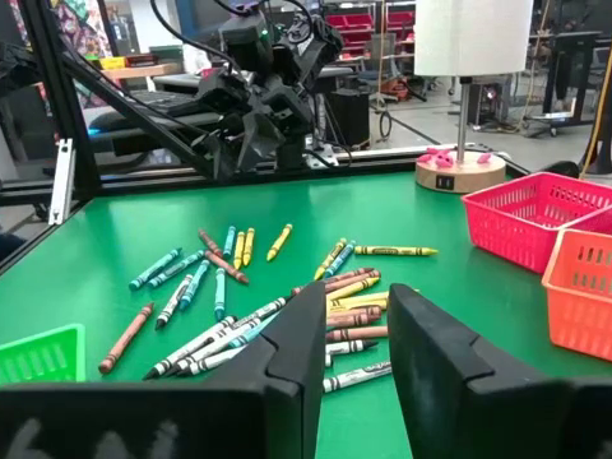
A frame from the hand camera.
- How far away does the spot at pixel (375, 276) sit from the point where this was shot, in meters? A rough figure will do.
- Approximately 0.46m
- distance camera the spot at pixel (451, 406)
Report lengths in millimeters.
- Approximately 68mm
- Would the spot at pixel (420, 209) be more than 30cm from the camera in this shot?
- Yes
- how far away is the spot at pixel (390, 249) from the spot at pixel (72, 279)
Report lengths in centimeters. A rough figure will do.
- Approximately 39cm
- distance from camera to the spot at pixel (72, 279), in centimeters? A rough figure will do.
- Approximately 50cm
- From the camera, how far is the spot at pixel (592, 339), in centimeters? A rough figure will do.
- Approximately 31cm
